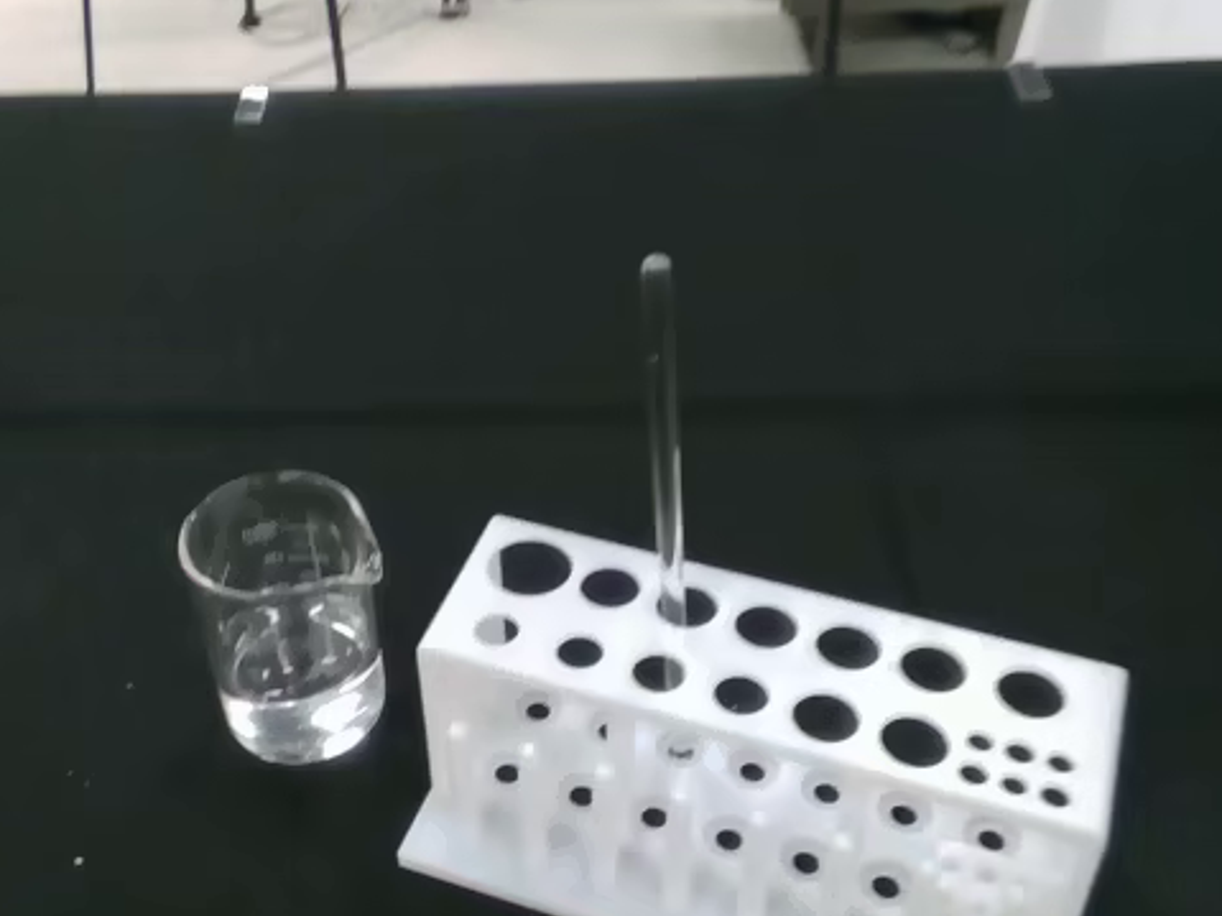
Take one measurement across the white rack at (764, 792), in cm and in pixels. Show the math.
Actual size ≈ 22.6 cm
Edges: (422, 698), (1094, 872)
Size in pixels = √((1094 - 422)² + (872 - 698)²) = 694 px
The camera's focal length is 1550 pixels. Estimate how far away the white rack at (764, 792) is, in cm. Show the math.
Distance = focal length · actual size / size in pixels = 1550 · 22.6 / 694 = 50.5 cm
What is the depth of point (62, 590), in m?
0.68
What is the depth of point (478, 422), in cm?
75.8
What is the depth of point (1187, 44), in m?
1.59
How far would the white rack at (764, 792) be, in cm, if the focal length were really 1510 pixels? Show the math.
Distance = focal length · actual size / size in pixels = 1510 · 22.6 / 694 = 49.2 cm
